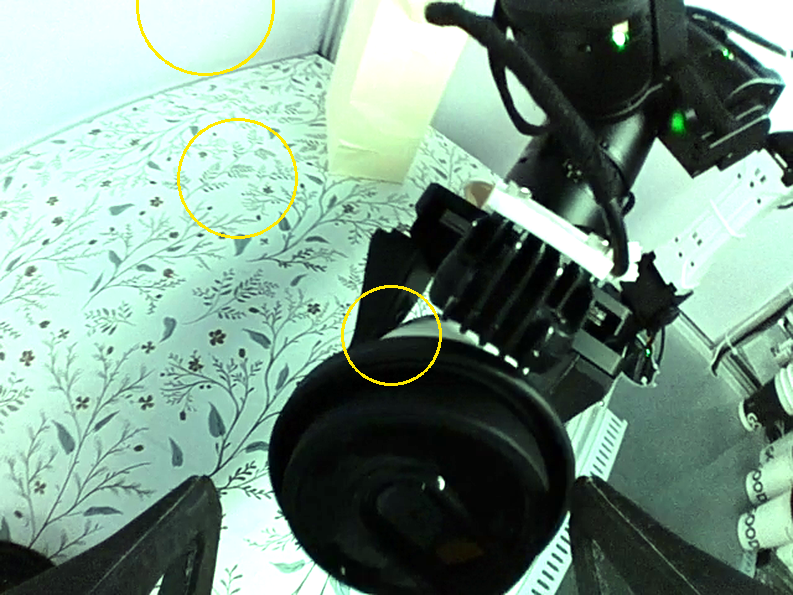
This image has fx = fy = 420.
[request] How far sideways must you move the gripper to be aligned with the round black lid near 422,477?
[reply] right 0.7 centimetres
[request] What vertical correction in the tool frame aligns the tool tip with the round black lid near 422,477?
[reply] up 0.6 centimetres
